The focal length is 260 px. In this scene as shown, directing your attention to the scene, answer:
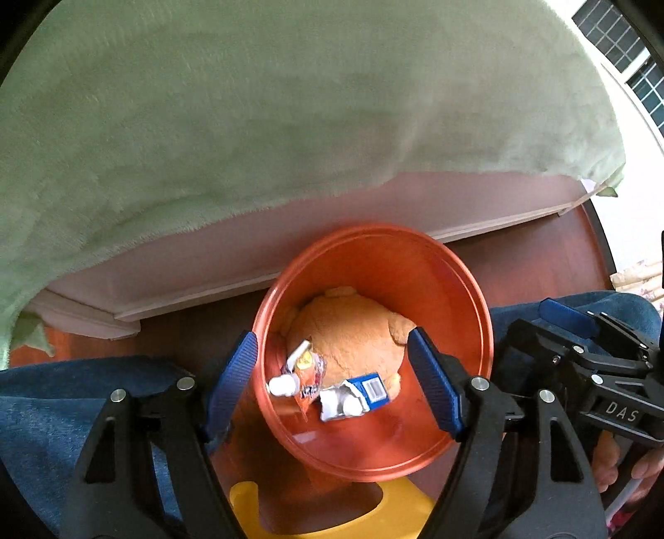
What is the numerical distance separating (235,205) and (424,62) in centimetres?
12.1

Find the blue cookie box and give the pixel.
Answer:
(361, 396)

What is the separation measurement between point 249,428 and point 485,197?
0.524m

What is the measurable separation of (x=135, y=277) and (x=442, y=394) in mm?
268

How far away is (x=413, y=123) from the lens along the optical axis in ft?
0.370

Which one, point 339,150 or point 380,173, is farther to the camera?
point 380,173

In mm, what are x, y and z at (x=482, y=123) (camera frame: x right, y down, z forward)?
(93, -92, 121)

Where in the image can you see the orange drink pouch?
(305,375)

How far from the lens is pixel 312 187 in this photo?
146mm

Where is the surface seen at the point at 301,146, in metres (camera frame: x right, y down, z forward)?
(-0.016, -0.058, 0.109)

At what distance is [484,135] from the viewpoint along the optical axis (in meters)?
0.135

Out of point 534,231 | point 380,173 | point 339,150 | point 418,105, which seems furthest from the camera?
point 534,231

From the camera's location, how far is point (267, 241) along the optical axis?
0.232 metres

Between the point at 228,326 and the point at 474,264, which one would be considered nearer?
the point at 228,326

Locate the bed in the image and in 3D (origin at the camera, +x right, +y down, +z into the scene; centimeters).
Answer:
[291,104], at (-1.7, -6.4, 8.2)

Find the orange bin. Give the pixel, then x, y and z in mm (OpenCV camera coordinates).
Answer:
(465,299), at (142, 32, 251)

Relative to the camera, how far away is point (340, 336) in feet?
1.051

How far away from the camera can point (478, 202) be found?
308mm

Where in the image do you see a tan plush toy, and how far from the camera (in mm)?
(353,332), 327 mm

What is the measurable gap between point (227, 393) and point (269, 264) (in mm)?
225

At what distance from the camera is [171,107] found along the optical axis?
6.0cm

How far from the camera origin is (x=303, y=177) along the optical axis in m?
0.133
